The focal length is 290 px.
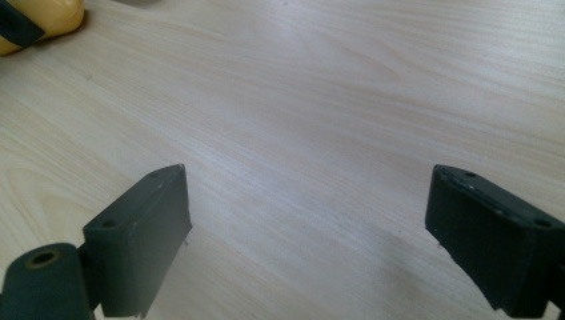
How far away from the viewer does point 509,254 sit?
2.61 inches

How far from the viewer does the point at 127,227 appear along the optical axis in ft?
0.209

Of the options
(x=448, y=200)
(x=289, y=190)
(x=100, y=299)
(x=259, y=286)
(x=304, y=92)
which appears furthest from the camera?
(x=304, y=92)

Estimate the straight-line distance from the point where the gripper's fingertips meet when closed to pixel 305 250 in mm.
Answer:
45

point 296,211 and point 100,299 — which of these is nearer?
point 100,299

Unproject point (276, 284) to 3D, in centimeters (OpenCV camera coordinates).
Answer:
(-0.3, 5.7, 13.2)

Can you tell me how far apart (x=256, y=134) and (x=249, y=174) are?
1.04 inches

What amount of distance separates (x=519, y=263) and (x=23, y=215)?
0.226 m

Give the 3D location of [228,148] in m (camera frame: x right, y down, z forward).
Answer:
(-0.031, -0.006, 0.171)

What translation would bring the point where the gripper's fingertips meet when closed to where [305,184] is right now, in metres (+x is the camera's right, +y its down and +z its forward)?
(0.004, 0.007, 0.042)

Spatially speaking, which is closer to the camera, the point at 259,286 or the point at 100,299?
the point at 100,299

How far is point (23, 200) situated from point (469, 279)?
24.1 centimetres

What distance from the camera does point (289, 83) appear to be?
189 mm

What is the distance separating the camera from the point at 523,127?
15.4 cm

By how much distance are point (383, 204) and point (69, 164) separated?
18.7 cm

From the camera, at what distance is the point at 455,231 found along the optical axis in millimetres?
85

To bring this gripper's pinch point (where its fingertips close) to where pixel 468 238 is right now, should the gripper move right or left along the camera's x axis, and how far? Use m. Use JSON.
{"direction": "right", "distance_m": 0.043}

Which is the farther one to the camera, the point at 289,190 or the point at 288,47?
the point at 288,47

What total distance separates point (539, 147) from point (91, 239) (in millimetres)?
195

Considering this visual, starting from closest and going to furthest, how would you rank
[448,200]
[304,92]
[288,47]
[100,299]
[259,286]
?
[100,299] → [448,200] → [259,286] → [304,92] → [288,47]

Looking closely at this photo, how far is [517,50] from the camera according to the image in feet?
0.584

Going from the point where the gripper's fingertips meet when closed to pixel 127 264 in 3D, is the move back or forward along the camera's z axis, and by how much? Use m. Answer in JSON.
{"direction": "back", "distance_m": 0.048}

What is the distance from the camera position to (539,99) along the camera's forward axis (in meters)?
0.160

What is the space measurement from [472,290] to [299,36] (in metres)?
0.182

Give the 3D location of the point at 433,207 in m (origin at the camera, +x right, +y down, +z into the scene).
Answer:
(0.050, 0.016, 0.094)

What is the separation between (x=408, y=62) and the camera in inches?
7.27

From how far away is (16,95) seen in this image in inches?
8.62
